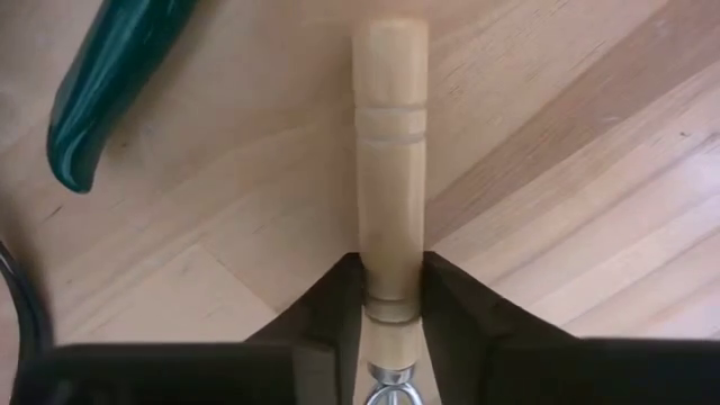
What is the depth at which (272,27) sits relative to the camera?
0.09 m

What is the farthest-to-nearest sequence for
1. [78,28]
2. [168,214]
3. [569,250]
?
[569,250], [168,214], [78,28]

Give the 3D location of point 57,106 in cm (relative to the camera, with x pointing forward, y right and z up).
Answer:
(7.7, -6.4, 2.1)

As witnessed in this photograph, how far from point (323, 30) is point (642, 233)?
0.13m

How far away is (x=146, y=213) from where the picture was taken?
10.3 cm

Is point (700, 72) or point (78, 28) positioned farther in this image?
point (700, 72)

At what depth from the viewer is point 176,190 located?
3.98 inches

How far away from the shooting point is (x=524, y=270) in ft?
0.43

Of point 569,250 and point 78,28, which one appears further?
point 569,250

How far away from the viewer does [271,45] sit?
0.291ft

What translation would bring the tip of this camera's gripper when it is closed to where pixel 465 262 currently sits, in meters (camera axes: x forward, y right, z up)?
(0.017, 0.027, -0.002)

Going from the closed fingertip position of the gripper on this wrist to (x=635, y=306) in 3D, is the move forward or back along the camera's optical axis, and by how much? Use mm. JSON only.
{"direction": "forward", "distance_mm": 39}

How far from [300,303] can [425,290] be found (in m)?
0.04

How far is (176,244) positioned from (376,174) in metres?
0.06

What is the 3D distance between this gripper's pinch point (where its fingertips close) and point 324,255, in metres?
0.02

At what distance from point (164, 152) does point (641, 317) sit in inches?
7.47

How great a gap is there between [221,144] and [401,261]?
5.8cm

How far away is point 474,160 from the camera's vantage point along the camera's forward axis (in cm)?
11.0

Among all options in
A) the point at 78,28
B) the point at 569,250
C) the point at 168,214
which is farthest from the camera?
the point at 569,250

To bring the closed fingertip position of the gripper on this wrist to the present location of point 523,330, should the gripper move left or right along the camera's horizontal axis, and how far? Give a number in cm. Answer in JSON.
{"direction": "right", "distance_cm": 1.8}

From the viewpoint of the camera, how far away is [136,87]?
0.08 meters

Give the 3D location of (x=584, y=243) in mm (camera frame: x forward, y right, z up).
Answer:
(130, 82, -14)

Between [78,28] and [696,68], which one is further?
[696,68]

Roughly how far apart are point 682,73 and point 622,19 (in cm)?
2.8

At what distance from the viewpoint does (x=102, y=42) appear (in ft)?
0.24

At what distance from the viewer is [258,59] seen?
90 millimetres

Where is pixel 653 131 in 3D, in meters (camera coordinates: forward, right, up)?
(0.114, 0.094, 0.023)
